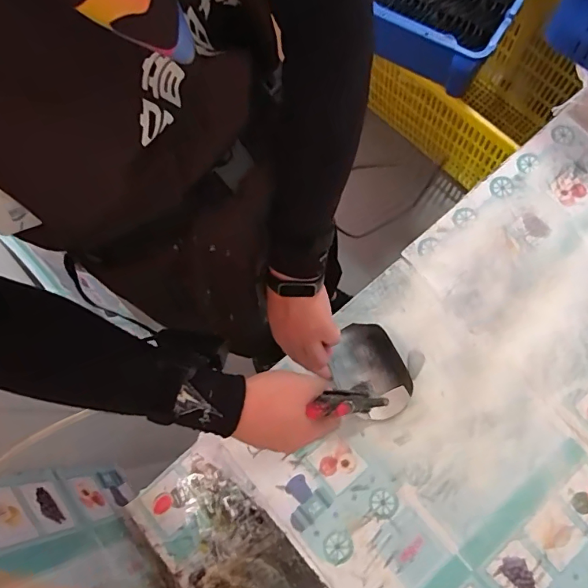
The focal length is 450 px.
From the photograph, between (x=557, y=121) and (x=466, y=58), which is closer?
(x=557, y=121)

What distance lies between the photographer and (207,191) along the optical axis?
425 millimetres

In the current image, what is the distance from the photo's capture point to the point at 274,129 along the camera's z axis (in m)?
0.461

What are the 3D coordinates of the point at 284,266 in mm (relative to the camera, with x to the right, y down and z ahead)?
(-10, -31, 527)

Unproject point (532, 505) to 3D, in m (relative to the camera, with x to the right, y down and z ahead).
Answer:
(0.329, 0.292, 0.594)

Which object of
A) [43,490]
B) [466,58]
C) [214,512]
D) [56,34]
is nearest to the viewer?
[56,34]

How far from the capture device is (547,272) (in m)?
0.683

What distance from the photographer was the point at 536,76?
148.2 centimetres

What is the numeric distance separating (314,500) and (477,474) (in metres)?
0.231

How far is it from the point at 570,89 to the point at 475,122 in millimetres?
488

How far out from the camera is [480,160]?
53.92 inches

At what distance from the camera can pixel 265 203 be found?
18.16 inches

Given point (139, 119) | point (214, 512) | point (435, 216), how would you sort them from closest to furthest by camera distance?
point (139, 119)
point (214, 512)
point (435, 216)

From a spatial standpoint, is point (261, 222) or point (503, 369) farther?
point (503, 369)

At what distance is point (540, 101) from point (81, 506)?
68.54 inches

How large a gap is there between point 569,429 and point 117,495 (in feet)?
2.190

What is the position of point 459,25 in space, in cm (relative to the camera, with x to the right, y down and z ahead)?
(41.6, -66.8, 111.7)

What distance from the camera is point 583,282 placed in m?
0.676

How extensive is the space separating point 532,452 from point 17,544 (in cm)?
63.1

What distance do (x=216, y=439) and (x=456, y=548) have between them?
360mm

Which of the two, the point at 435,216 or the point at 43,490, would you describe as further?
the point at 435,216

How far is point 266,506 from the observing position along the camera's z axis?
622 mm

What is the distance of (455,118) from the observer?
4.289ft
